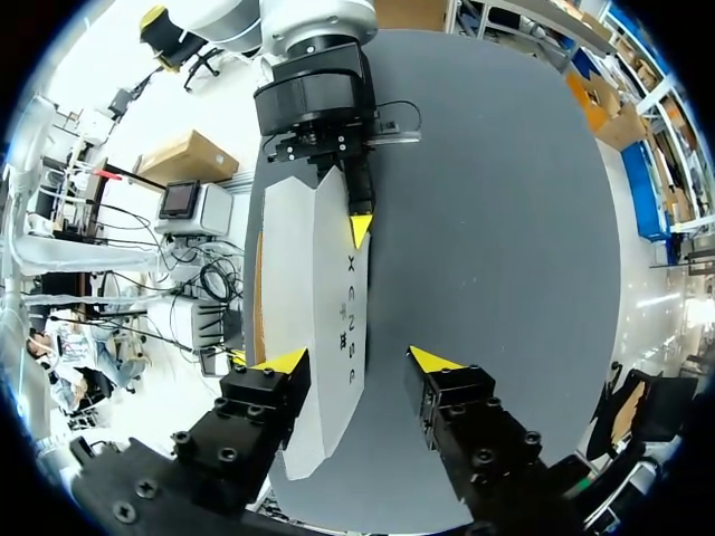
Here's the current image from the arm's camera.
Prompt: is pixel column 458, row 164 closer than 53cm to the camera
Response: yes

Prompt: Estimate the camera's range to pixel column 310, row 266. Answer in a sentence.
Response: By my estimate, pixel column 310, row 266 is 15.4cm from the camera.

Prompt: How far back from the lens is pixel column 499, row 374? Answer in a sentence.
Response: Pixel column 499, row 374 sits 27.4cm from the camera.

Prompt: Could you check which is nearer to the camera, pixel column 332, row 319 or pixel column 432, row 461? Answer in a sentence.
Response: In the comparison between pixel column 332, row 319 and pixel column 432, row 461, the closer to the camera is pixel column 332, row 319.

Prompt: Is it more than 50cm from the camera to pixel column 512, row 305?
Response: no

